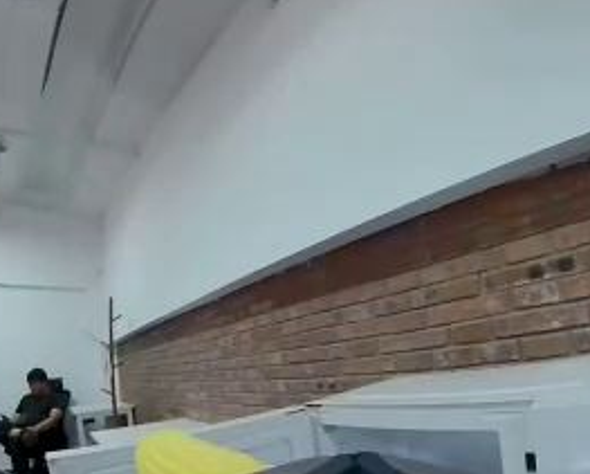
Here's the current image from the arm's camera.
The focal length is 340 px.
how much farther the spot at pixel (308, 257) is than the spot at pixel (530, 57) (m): 0.6
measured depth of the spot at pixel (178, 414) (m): 2.2
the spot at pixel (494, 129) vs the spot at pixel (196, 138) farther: spot at pixel (196, 138)
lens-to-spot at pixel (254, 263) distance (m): 1.3
